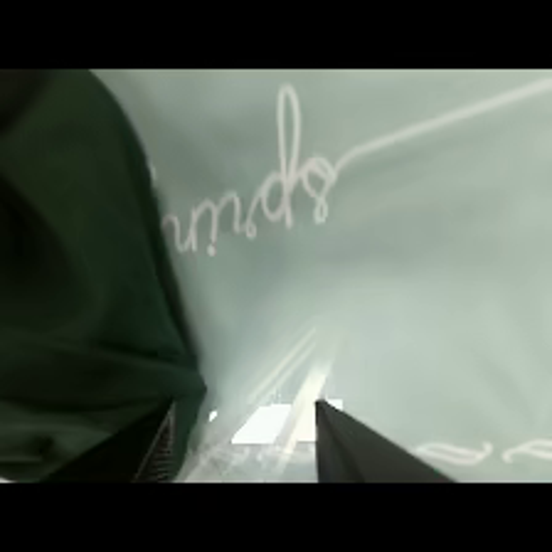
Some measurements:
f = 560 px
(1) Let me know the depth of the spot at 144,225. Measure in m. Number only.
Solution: 0.230
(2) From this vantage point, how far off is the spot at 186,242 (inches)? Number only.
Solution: 9.1
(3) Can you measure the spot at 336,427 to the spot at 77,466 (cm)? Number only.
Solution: 7.5
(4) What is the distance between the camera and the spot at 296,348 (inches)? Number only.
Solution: 9.0
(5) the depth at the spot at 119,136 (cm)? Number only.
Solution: 21.8
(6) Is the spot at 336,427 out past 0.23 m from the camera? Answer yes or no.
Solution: no
